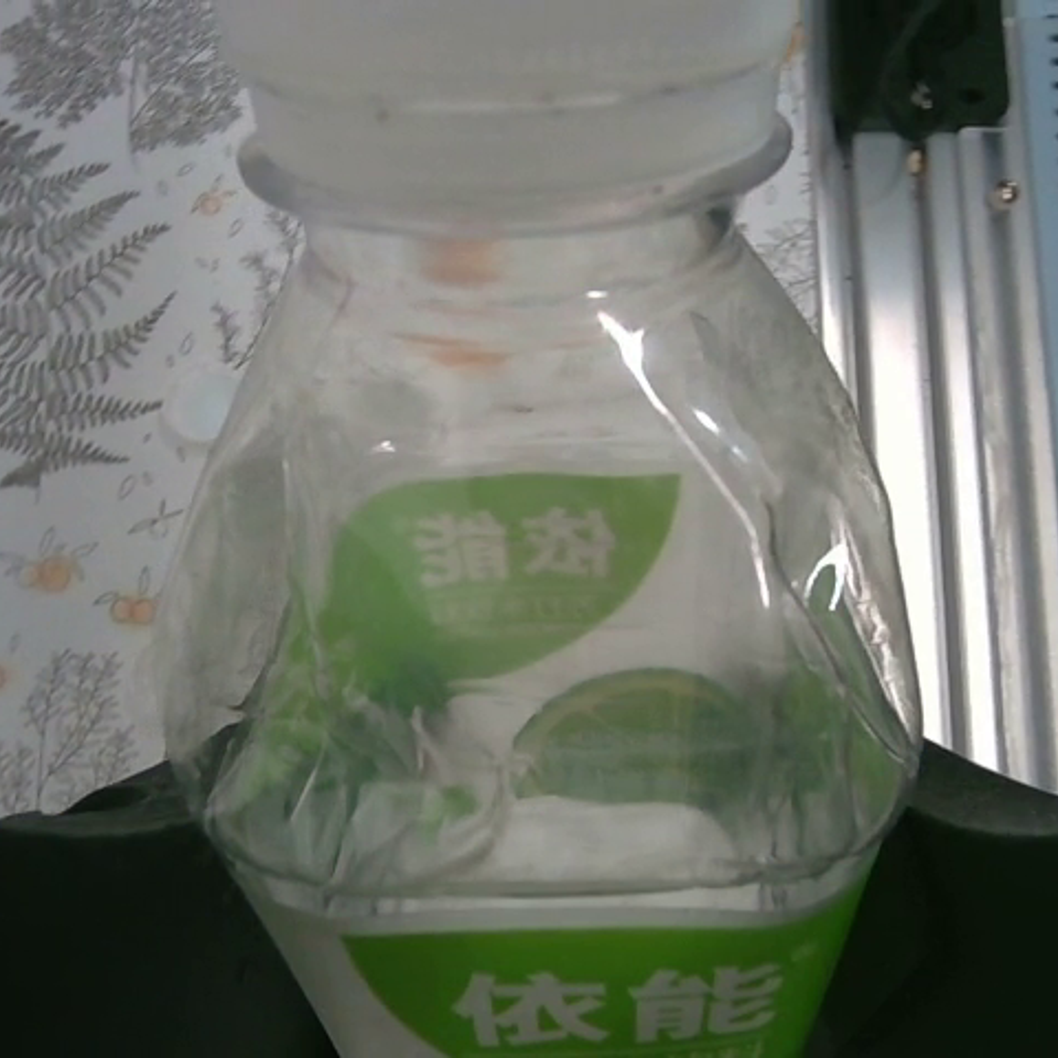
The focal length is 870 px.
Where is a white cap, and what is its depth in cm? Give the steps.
Location: (675, 98)
Edges: (254, 106), (774, 106)
Apparent size = 774 − 254 = 520 px
True size ≈ 21.0 cm
Depth = focal length × true size ÷ apparent size = 870 × 21.0 ÷ 520 = 35.1 cm
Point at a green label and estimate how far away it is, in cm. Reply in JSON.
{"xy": [547, 992], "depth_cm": 6.3}
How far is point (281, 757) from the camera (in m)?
0.09
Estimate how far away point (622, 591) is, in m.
0.33
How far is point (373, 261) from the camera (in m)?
0.34
